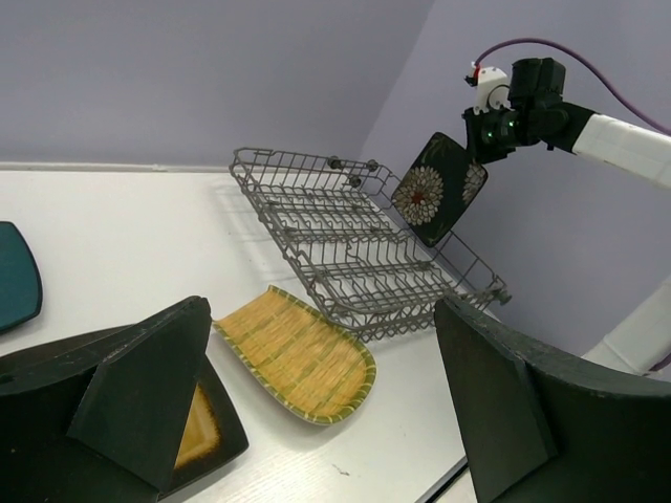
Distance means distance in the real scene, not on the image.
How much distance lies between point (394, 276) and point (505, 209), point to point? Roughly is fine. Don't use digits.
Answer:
Eleven inches.
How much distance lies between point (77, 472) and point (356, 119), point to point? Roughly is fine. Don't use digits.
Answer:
Forty-two inches.
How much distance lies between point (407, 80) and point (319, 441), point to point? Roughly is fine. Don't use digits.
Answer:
Thirty-four inches.
